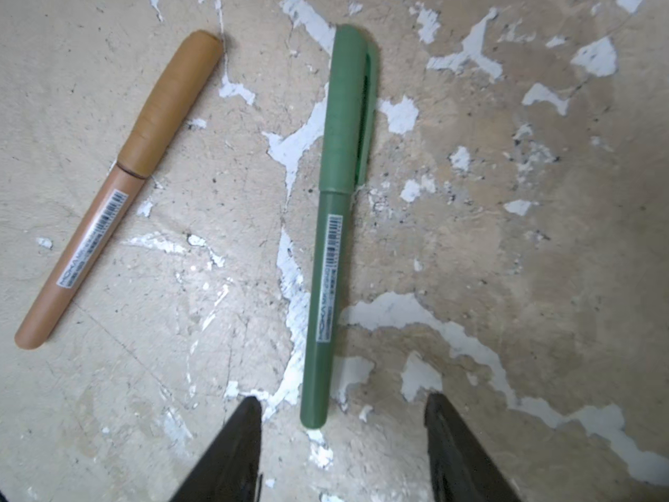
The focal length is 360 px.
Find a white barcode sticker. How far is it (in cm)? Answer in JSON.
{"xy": [104, 221], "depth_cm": 13.9}
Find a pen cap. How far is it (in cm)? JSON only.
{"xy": [199, 53], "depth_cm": 13.5}
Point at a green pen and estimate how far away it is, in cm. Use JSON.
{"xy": [354, 53], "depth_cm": 13.0}
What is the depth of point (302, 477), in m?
0.14
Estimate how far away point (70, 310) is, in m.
0.15
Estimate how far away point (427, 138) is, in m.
0.14
